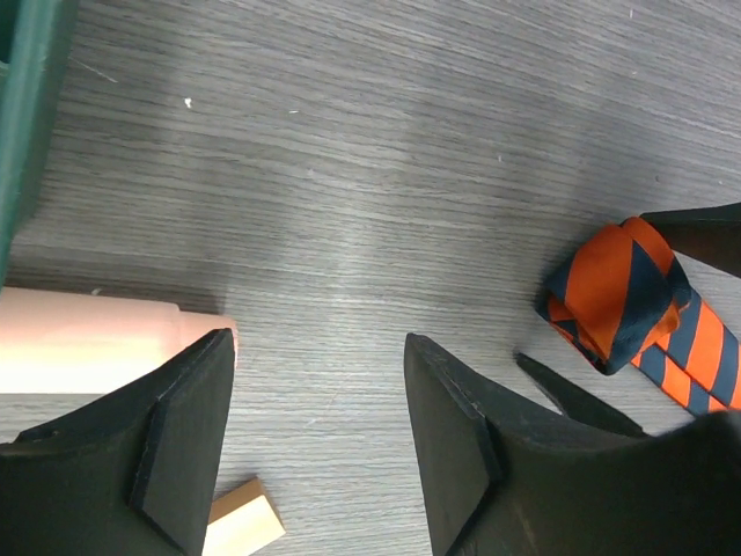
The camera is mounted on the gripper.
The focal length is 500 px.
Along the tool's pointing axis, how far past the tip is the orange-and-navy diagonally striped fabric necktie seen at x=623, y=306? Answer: 1.7 in
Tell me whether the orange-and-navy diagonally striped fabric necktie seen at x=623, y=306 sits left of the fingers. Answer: no
